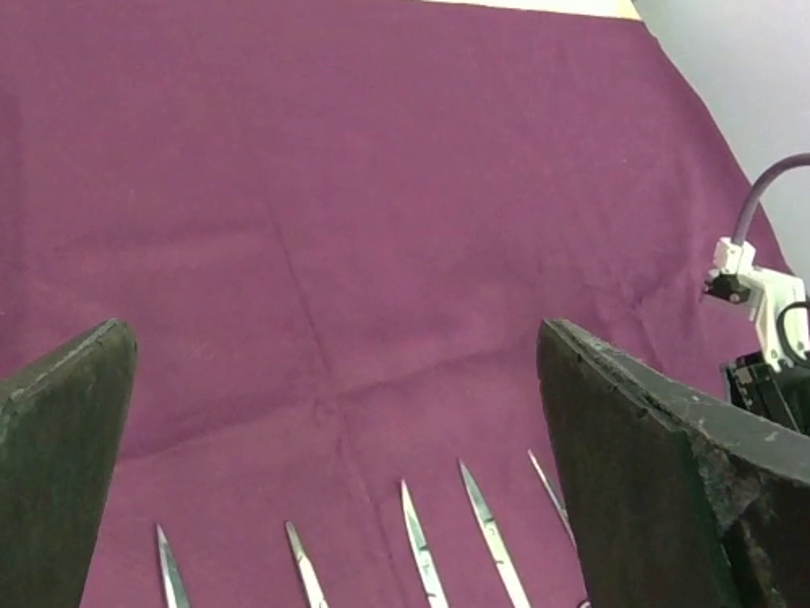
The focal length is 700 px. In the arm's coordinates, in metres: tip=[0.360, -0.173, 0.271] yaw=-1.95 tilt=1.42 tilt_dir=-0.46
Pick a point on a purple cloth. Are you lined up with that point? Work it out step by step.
Purple cloth: at (329, 182)
Spot straight below the gripper: (112, 517)
Error right in the picture ≈ 0.112 m
Error up in the picture ≈ 0.229 m
Picture right, in the arm's axes = (cos(yaw), sin(yaw)) = (cos(-1.95), sin(-1.95)) = (-0.370, -0.929)
Picture up, in the arm's axes = (-sin(yaw), cos(yaw)) = (0.929, -0.370)
Move = error right * picture right + error up * picture up = 0.112 * (-0.370, -0.929) + 0.229 * (0.929, -0.370) = (0.171, -0.189) m
Goal = tip + move = (0.360, -0.173) + (0.171, -0.189) = (0.531, -0.362) m
Length of the move = sqrt(0.171^2 + (-0.189)^2) = 0.255 m
Lined up (within 0.02 m)? 0.255 >= 0.02, so no
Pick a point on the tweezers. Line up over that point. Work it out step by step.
Tweezers: at (310, 587)
Spot straight below the gripper: (112, 517)
Error right in the picture ≈ 0.108 m
Error up in the picture ≈ -0.028 m
Picture right, in the arm's axes = (cos(yaw), sin(yaw)) = (cos(-1.95), sin(-1.95)) = (-0.370, -0.929)
Picture up, in the arm's axes = (-sin(yaw), cos(yaw)) = (0.929, -0.370)
Move = error right * picture right + error up * picture up = 0.108 * (-0.370, -0.929) + (-0.028) * (0.929, -0.370) = (-0.066, -0.090) m
Goal = tip + move = (0.360, -0.173) + (-0.066, -0.090) = (0.294, -0.263) m
Length of the move = sqrt((-0.066)^2 + (-0.090)^2) = 0.112 m
Lined up before the move (within 0.02 m)? 0.112 >= 0.02, so no
